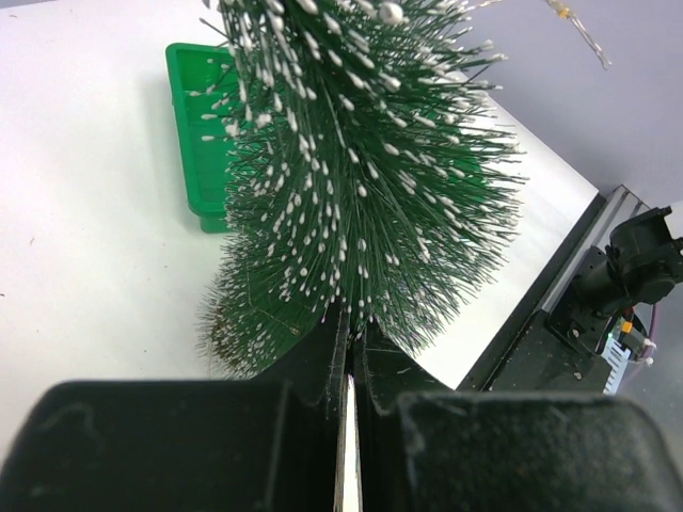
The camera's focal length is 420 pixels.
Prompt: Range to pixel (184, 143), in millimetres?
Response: Maybe 417 millimetres.

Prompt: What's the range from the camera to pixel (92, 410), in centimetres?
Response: Roughly 3.2 centimetres.

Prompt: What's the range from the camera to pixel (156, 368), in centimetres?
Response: Pixel (156, 368) sits about 36.0 centimetres away.

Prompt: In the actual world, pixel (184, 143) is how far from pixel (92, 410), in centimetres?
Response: Best guess: 43.0 centimetres.

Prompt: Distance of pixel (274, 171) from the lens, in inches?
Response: It's roughly 4.8 inches from the lens.

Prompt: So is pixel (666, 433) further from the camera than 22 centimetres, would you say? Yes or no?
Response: Yes.

